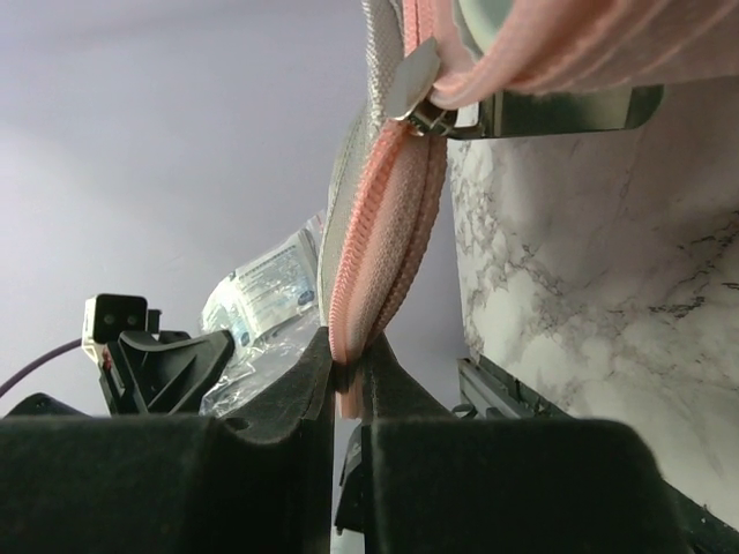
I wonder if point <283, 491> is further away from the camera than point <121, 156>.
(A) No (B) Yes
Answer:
A
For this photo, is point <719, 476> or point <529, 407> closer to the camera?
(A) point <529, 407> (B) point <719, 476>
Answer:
B
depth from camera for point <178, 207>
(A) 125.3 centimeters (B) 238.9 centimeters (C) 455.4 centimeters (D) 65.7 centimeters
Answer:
D
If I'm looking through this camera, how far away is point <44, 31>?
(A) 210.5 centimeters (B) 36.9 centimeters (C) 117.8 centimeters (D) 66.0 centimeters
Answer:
D
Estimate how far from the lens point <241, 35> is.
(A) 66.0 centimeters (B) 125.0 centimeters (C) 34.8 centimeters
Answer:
A
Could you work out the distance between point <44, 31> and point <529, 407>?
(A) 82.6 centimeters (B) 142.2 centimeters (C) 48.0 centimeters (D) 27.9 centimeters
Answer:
A
